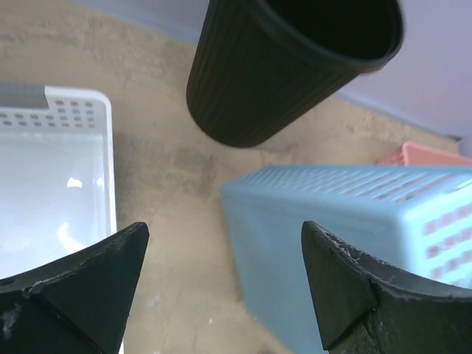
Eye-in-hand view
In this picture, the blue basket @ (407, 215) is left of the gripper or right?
Right.
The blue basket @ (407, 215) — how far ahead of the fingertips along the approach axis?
Around 2.1 centimetres.
